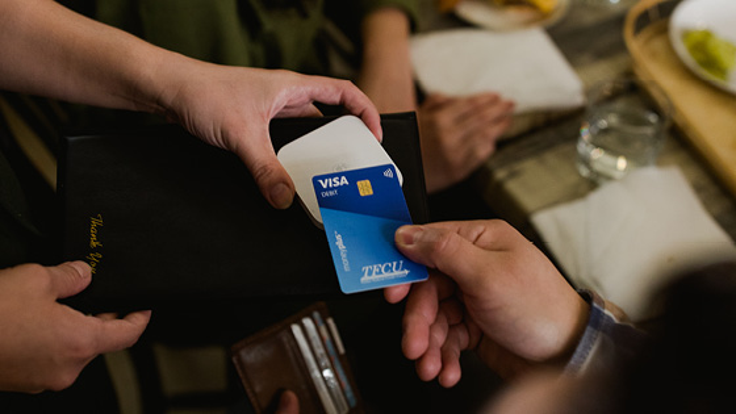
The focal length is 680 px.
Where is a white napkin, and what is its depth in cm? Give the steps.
Location: (497, 67)
Endpoints: (412, 51), (581, 82)
Size in the image = sqrt((581 - 412)^2 + (82 - 51)^2) = 172 px
Actual size: about 17.0 cm
Depth = focal length * actual size / size in the image = 680 * 17.0 / 172 = 67.2 cm
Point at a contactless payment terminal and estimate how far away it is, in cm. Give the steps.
Location: (330, 157)
Endpoints: (291, 176), (373, 136)
Size in the image = sqrt((373 - 291)^2 + (176 - 136)^2) = 91 px
Actual size: about 6.4 cm
Depth = focal length * actual size / size in the image = 680 * 6.4 / 91 = 47.8 cm
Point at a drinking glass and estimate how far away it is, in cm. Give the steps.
Location: (622, 128)
Endpoints: (589, 178), (651, 83)
Size in the image = sqrt((651 - 589)^2 + (178 - 83)^2) = 113 px
Actual size: about 10.0 cm
Depth = focal length * actual size / size in the image = 680 * 10.0 / 113 = 60.2 cm
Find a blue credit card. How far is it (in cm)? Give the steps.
Location: (366, 228)
Endpoints: (348, 171), (383, 287)
Size in the image = sqrt((383 - 348)^2 + (287 - 171)^2) = 121 px
Actual size: about 7.7 cm
Depth = focal length * actual size / size in the image = 680 * 7.7 / 121 = 43.3 cm
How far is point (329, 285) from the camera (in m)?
0.428
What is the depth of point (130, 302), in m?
0.429
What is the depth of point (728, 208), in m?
0.549
